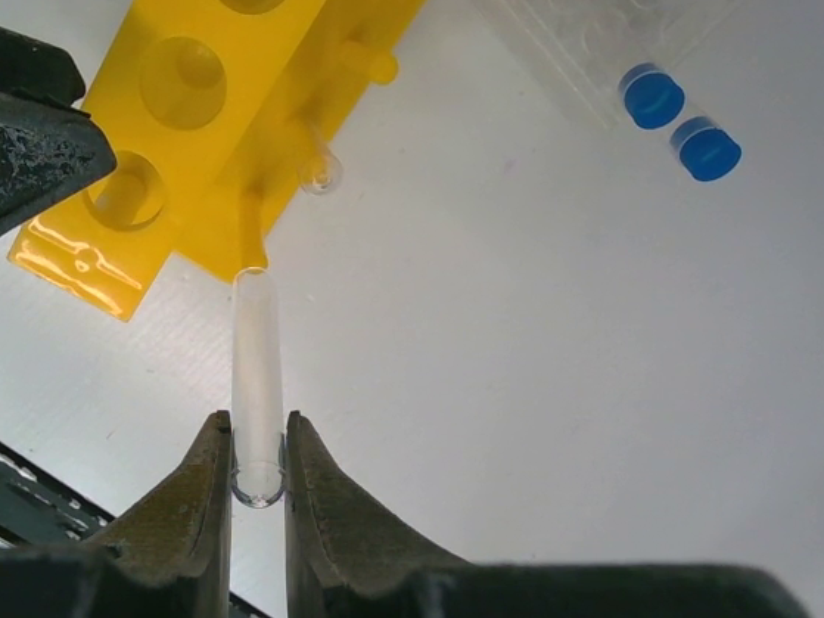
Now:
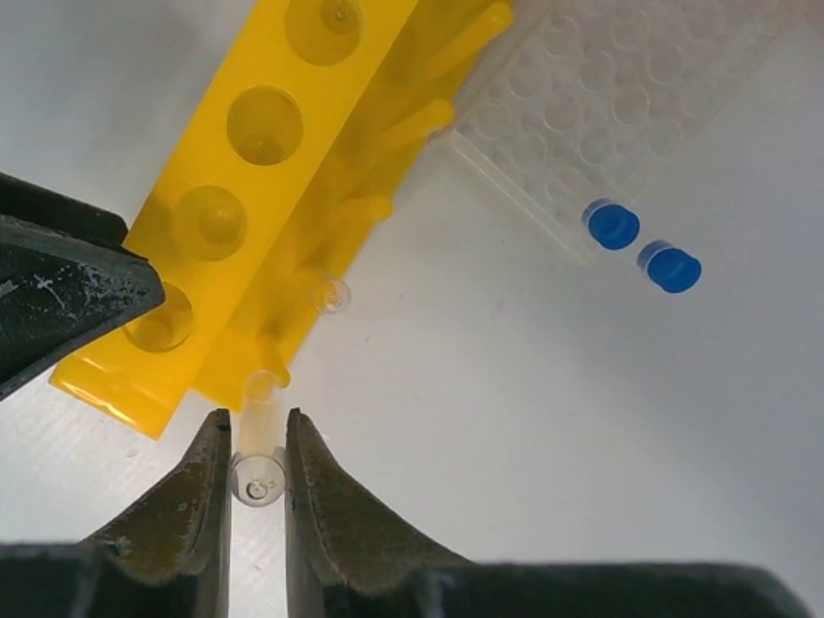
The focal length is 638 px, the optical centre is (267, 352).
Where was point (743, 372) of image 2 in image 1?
[751, 252]
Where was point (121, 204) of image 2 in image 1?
[87, 27]
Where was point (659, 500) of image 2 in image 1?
[637, 374]
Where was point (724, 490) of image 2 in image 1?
[702, 367]
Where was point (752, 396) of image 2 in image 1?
[754, 276]
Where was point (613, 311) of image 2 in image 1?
[630, 181]
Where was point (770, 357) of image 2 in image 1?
[783, 238]
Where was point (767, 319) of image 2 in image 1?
[791, 196]
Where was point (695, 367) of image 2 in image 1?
[702, 245]
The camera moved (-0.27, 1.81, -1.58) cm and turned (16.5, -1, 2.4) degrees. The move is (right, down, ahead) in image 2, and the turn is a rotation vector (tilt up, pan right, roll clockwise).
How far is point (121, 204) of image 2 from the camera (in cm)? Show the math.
Same point in image 1: (87, 27)
Lens distortion: small
Corrected for the turn = (87, 27) rotated by (-16.5, 1, -2.4) degrees = (106, 241)
Disparity in y = 241 - 204 = 37 px
Pixels from centre = 241 - 352 = -111 px
Depth = (focal length * move down - pixels from centre * move ahead) / disparity = (638 * 1.81 - (-111) * (-1.58)) / 37 = (1154.78 - 175.38) / 37 = 979.4 / 37 = 26.5 cm
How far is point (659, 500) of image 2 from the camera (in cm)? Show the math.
Same point in image 1: (637, 374)
Lens distortion: small
Corrected for the turn = (637, 374) rotated by (-16.5, 1, -2.4) degrees = (676, 549)
Disparity in y = 549 - 500 = 49 px
Pixels from centre = 549 - 352 = 197 px
Depth = (focal length * move down - pixels from centre * move ahead) / disparity = (638 * 1.81 - 197 * (-1.58)) / 49 = (1154.78 - (-311.26)) / 49 = 1466.04 / 49 = 29.9 cm
